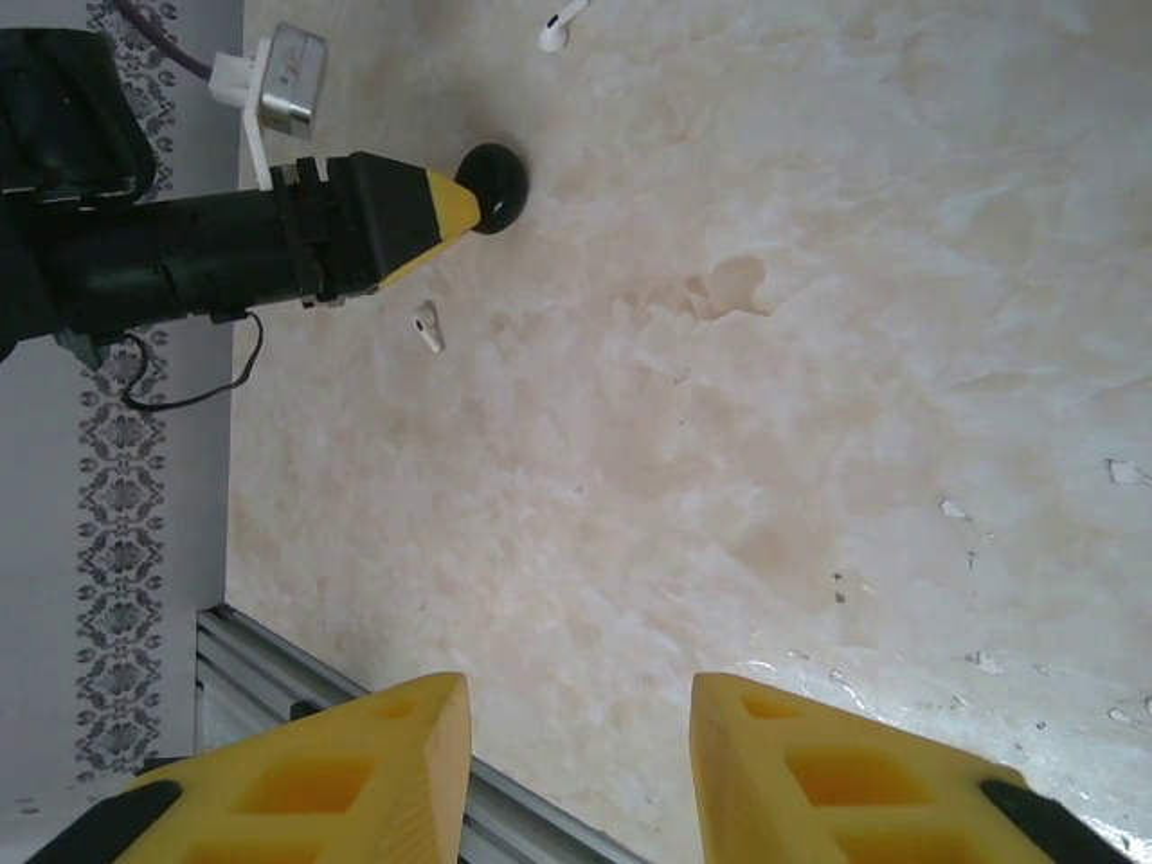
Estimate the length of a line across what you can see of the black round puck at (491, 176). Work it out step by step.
Physical size ~ 4.7 cm
Edges: (480, 144), (509, 224)
Size in pixels = sqrt((509 - 480)**2 + (224 - 144)**2) = 85 px
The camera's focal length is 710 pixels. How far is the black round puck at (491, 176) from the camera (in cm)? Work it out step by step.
Distance = focal length * physical size / size in pixels = 710 * 4.7 / 85 = 39.3 cm
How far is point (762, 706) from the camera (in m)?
0.080
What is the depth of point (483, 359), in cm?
42.0
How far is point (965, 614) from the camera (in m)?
0.251
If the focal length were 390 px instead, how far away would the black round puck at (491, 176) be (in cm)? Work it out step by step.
Distance = focal length * physical size / size in pixels = 390 * 4.7 / 85 = 21.6 cm
